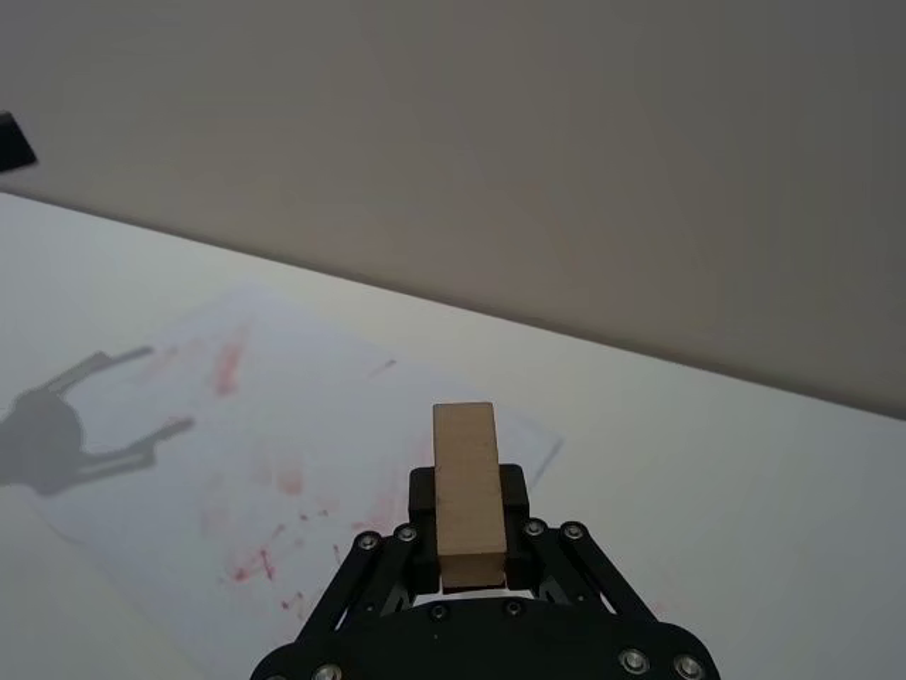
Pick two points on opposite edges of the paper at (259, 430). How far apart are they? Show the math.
True size ~ 20.7 cm
Opposite edges: (117, 582), (349, 336)
Size in pixels = sqrt((349 - 117)**2 + (582 - 336)**2) = 338 px
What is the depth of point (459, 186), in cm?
38.3
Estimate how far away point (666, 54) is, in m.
0.284
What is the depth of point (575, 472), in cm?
33.1
